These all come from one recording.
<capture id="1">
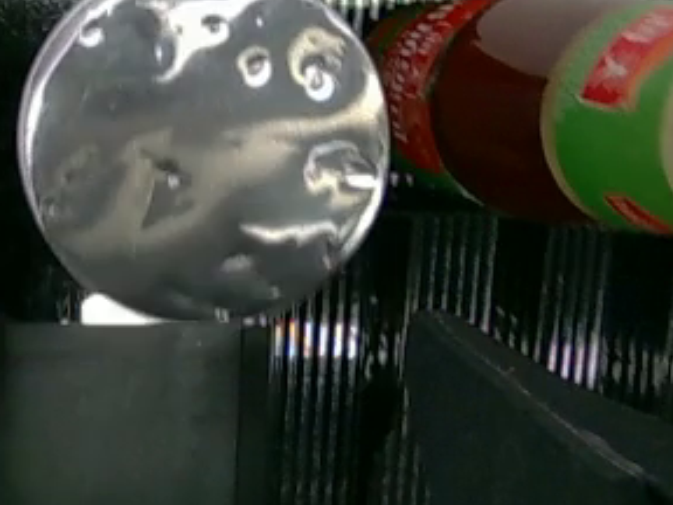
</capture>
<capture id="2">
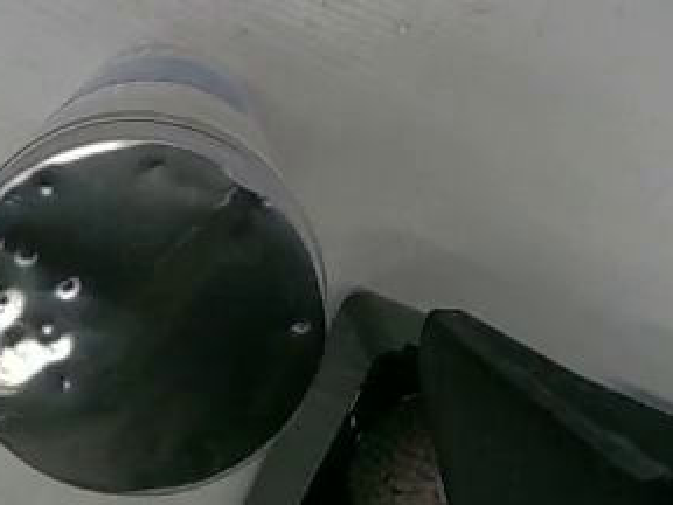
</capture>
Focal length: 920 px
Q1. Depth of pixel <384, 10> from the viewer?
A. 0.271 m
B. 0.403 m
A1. A

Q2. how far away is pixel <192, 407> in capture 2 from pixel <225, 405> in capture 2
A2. 0.005 m

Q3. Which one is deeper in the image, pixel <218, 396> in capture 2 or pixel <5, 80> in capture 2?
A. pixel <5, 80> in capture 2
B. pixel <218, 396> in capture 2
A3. A

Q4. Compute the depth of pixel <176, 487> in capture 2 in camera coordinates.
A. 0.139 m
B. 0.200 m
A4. A

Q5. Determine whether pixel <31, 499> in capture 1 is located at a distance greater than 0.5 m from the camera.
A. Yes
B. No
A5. B

